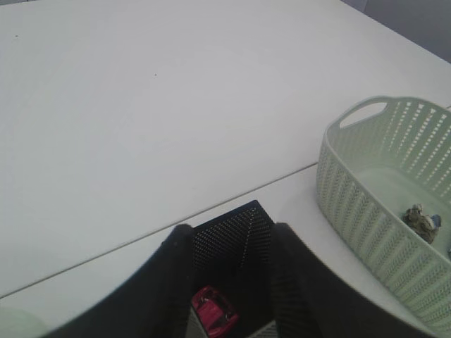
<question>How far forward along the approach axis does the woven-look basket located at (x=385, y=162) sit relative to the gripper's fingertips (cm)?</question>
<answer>28.0 cm</answer>
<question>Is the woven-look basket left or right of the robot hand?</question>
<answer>right</answer>
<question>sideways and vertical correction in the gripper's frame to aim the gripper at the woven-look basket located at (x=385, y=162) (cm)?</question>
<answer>right 18.3 cm, down 8.0 cm</answer>
